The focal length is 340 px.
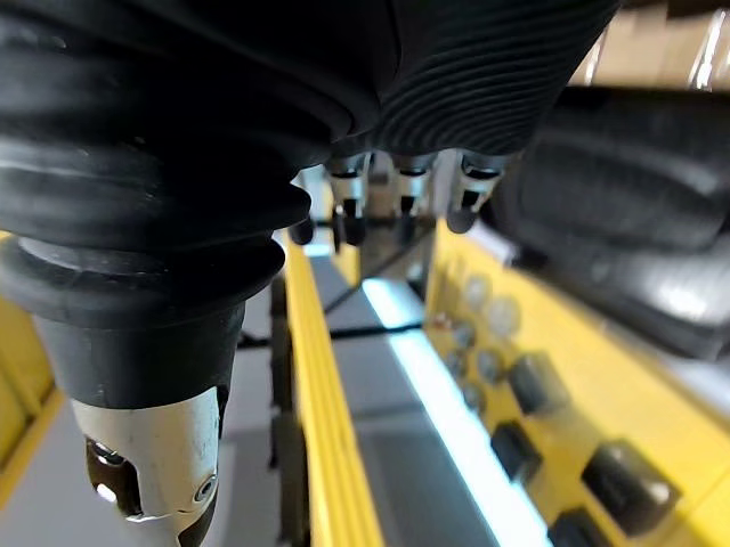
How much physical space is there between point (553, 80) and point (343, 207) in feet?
0.345

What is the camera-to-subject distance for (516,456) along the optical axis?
2.464 feet

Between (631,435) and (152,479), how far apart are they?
65.1cm

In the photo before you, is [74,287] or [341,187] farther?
[341,187]

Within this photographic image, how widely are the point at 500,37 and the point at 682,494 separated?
0.639 metres

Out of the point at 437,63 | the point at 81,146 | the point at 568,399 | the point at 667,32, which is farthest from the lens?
the point at 568,399

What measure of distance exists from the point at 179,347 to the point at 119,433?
2.2cm

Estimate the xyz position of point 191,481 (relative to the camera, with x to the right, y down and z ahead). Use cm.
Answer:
(-3.8, 4.5, 7.9)

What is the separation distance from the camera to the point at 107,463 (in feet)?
0.225

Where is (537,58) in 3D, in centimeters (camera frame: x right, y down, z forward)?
(3.5, -4.4, 6.6)

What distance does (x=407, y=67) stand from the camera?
6.5 centimetres

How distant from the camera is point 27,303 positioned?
5.1 cm

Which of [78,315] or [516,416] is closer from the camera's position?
[78,315]

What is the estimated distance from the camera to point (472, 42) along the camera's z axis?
62 millimetres

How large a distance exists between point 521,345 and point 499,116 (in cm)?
74.1

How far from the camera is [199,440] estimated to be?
0.076 metres

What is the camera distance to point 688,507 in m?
0.434

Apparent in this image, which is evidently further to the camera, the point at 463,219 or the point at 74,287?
the point at 463,219

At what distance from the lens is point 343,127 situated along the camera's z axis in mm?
68

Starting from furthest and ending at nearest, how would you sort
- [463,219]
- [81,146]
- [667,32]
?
[667,32], [463,219], [81,146]

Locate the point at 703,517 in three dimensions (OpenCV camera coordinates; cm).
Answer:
(43.9, 29.2, 41.6)

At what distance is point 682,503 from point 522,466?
0.323 meters

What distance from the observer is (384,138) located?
92 millimetres
